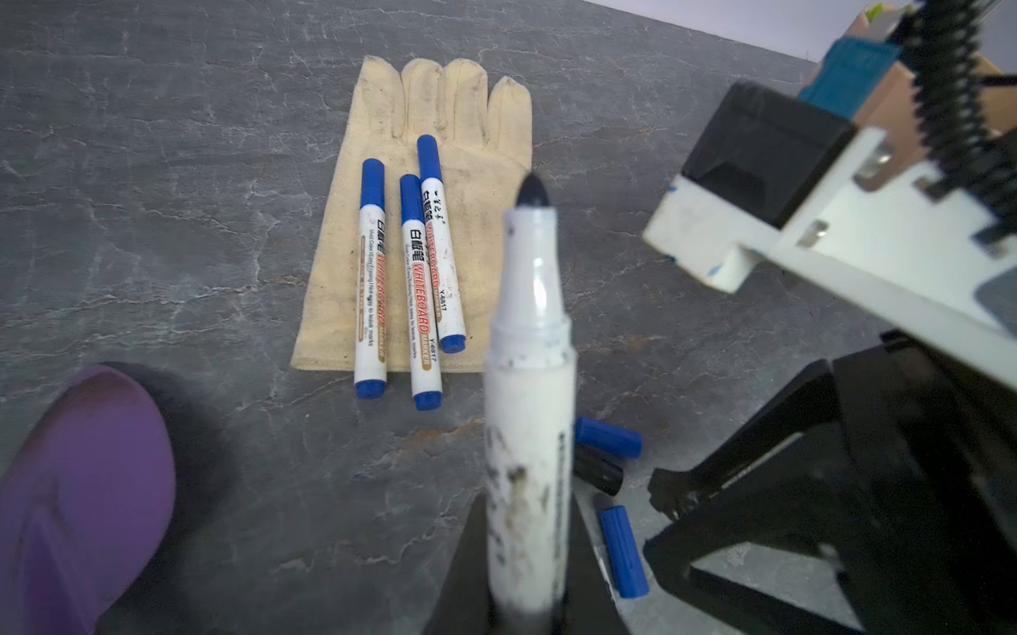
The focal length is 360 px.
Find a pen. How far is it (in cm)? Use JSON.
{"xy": [425, 375], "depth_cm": 17.0}
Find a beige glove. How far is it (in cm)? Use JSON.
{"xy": [436, 102], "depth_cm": 26.4}
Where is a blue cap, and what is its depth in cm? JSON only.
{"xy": [626, 565], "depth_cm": 16.4}
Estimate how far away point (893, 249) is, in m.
0.079
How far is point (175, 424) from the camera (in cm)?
15.7
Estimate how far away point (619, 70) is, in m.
0.370
